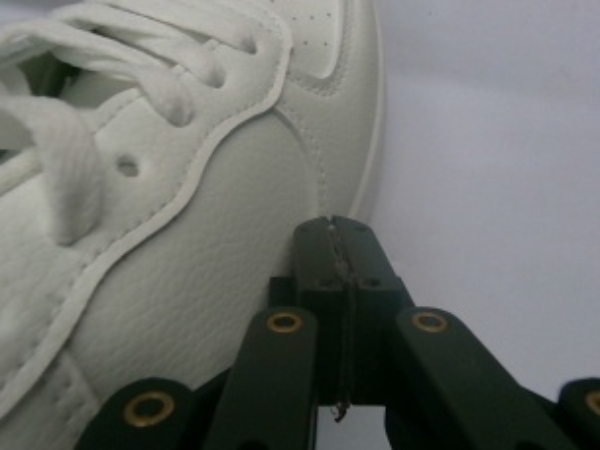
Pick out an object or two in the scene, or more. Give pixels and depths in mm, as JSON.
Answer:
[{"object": "sneaker", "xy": [122, 236], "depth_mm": 75}]

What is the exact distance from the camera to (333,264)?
8.6 cm

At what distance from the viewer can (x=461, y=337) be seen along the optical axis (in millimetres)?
67

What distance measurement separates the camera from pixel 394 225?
6.27 inches

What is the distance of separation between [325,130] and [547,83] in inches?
4.53

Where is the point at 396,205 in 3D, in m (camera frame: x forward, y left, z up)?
(0.162, -0.036, 0.007)

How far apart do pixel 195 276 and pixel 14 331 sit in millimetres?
31

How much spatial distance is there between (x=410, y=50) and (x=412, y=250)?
9.5cm

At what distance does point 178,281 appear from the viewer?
7.9 centimetres

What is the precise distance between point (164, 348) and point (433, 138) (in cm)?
13.7

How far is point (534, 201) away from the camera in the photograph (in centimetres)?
16.1

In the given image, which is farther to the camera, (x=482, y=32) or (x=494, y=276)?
(x=482, y=32)

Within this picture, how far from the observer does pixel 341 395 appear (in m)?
0.077

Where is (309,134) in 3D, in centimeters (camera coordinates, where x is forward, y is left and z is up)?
(12.1, -0.3, 2.6)

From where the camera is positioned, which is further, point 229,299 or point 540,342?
point 540,342

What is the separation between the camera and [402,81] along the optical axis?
184 mm

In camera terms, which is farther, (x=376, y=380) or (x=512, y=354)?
(x=512, y=354)

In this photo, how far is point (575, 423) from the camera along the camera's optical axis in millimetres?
54
